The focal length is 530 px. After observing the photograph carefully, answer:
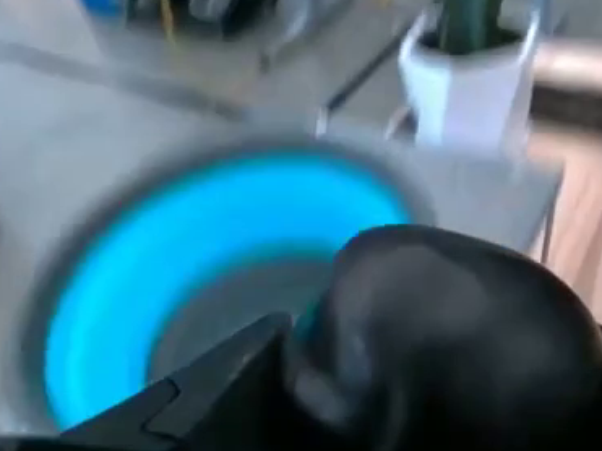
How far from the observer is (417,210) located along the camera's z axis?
0.803ft

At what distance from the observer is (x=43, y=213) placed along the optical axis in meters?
2.22

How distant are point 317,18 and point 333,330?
117.32 inches

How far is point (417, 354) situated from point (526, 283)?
22 millimetres

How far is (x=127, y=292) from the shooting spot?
301 mm

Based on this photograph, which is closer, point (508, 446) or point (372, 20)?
point (508, 446)

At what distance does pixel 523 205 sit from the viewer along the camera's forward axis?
0.33m

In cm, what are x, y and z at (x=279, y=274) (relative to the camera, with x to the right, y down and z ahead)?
(-1.2, 3.1, 33.4)

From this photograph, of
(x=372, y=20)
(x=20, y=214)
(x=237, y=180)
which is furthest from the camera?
(x=372, y=20)

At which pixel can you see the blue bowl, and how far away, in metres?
[163,276], 0.316 metres

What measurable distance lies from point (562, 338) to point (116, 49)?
3.45 metres

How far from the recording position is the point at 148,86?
278.1 centimetres

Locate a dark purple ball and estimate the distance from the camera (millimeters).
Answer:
(388, 302), 79 millimeters

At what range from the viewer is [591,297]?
1.421ft

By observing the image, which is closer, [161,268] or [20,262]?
[161,268]

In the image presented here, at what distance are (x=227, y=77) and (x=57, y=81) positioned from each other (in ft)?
3.33

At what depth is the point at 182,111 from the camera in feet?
8.35

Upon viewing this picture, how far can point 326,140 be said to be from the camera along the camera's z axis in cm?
29.5

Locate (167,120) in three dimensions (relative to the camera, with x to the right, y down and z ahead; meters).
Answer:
(-0.592, -0.473, 2.518)
